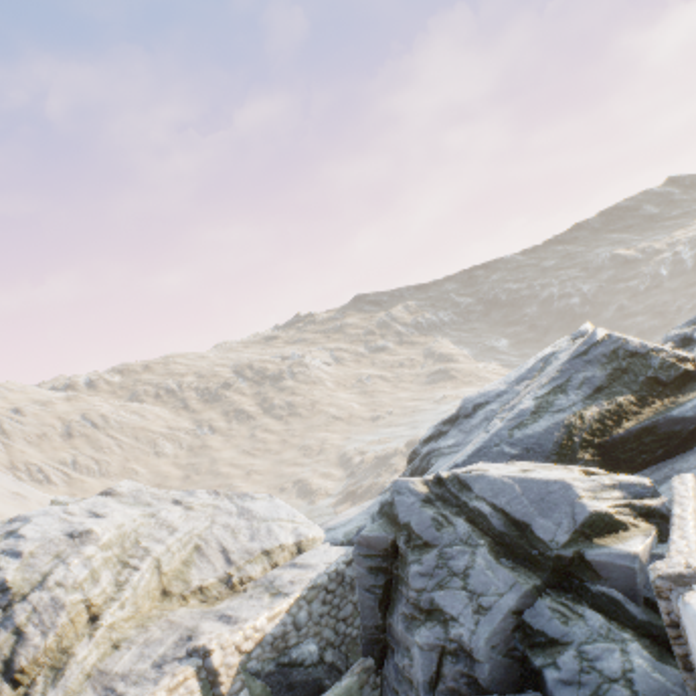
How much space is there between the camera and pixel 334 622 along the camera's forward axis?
1563cm

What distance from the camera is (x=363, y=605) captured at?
15.1 m

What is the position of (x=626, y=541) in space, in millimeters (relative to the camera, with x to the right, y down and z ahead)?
(5243, 3688, 11789)

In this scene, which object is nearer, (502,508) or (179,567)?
(502,508)

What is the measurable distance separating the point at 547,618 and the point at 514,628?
1.99ft

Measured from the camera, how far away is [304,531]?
2166cm

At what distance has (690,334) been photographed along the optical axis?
2254 cm

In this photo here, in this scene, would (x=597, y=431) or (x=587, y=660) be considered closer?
(x=587, y=660)

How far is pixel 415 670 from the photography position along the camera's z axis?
1226cm

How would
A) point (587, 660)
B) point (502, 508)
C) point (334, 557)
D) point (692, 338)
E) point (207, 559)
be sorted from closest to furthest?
point (587, 660) < point (502, 508) < point (334, 557) < point (207, 559) < point (692, 338)

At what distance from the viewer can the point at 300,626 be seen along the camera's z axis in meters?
14.7

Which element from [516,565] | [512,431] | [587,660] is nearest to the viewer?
[587,660]

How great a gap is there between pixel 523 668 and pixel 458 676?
1167 mm

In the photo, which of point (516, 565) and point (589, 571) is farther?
point (516, 565)

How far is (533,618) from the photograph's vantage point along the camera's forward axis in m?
11.3

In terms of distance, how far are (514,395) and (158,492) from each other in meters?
14.4

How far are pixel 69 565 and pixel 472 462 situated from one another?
11.7 meters

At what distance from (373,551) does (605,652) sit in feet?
19.0

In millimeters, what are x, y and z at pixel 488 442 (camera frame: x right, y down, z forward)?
(3876, 2668, 17482)

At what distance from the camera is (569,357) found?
19.2 metres

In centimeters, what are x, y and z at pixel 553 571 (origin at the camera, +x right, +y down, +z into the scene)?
(392, 430, 1192)

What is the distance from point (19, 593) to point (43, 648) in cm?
257

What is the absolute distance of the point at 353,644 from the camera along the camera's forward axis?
15.9 metres
